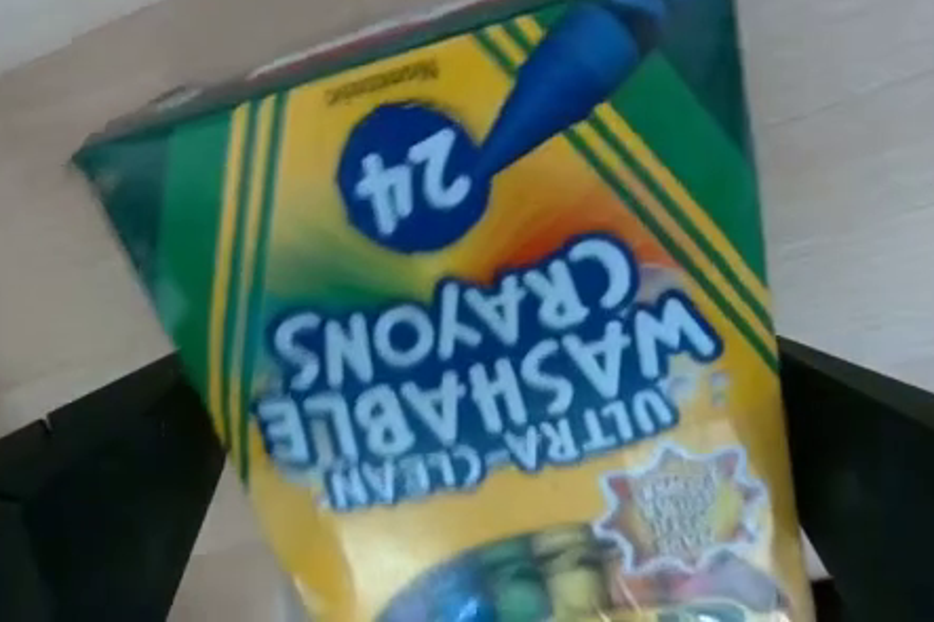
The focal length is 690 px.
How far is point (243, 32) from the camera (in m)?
0.103
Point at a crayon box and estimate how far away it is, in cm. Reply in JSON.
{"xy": [471, 285], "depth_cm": 7.8}
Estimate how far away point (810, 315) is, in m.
0.117
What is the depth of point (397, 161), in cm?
7.5
